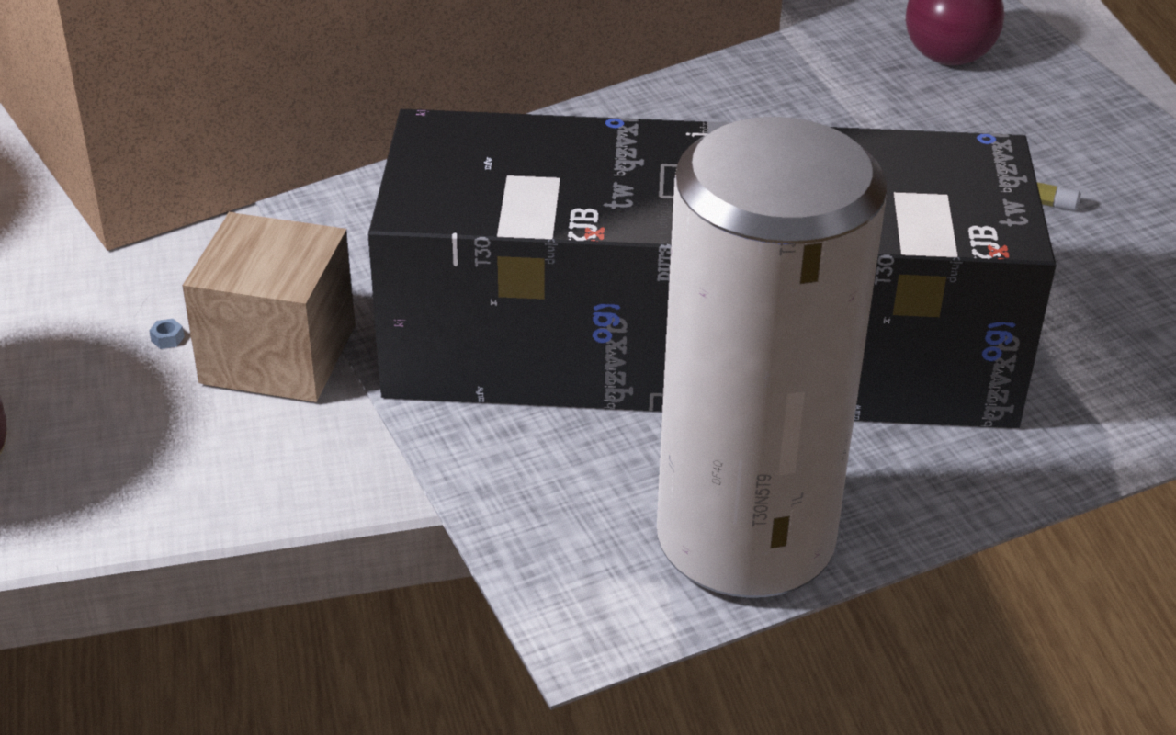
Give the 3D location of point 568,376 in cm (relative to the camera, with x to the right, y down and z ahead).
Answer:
(-0.6, 0.3, 57.5)

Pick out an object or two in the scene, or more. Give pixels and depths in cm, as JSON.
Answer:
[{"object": "cube", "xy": [270, 306], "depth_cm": 56.2}, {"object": "nut", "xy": [166, 333], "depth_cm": 60.4}]

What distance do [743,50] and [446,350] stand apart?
0.823ft

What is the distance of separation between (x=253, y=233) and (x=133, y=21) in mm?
84

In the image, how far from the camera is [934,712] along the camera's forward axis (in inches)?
58.12

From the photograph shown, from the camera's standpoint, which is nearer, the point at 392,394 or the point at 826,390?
the point at 826,390

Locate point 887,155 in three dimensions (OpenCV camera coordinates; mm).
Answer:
(95, -68, 578)

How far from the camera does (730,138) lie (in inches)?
18.17

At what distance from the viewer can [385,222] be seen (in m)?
0.546

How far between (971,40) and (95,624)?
0.411 m

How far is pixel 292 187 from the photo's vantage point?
675 millimetres

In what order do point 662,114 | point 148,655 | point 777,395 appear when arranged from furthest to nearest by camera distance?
point 148,655, point 662,114, point 777,395

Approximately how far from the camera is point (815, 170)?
1.479 ft

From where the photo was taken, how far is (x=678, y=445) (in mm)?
496

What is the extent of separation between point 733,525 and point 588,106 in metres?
0.271

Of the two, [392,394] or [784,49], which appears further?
[784,49]

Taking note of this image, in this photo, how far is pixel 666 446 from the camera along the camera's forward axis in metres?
0.505

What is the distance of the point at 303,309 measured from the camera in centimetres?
56.0
